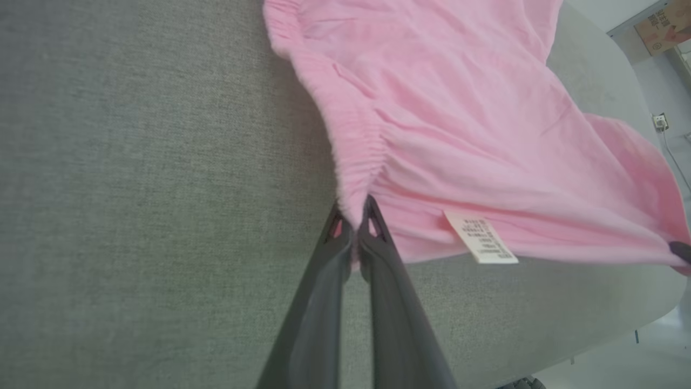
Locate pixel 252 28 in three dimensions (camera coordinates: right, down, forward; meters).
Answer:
(-0.049, -0.084, 0.140)

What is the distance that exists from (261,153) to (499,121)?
0.602 ft

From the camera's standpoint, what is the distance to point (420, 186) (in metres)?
0.148

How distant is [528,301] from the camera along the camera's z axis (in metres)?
0.200

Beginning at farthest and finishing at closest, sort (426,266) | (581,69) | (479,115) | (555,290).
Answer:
1. (581,69)
2. (555,290)
3. (479,115)
4. (426,266)

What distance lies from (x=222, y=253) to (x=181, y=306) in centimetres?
2.7

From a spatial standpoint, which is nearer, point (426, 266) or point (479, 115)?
point (426, 266)

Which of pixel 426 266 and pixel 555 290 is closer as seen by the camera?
pixel 426 266

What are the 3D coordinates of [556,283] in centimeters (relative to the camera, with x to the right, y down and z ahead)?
(18.2, 8.6, 21.7)

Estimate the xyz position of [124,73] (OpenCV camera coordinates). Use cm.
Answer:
(-9.7, -4.9, 11.2)

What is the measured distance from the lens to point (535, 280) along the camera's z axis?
8.08 inches

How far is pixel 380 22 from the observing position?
0.176 metres

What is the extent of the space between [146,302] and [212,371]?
0.043m

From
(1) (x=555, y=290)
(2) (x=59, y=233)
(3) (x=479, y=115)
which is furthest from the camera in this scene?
(1) (x=555, y=290)

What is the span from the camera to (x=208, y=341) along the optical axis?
4.47 inches

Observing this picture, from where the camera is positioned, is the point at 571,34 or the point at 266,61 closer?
the point at 266,61

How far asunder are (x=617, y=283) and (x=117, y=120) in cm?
44.6

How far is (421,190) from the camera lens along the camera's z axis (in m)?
0.148

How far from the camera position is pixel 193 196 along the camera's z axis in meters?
0.117

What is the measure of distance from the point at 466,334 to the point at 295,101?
7.30 inches

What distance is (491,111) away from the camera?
0.205 meters

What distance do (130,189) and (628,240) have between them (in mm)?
335

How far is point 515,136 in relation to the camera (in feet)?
0.684
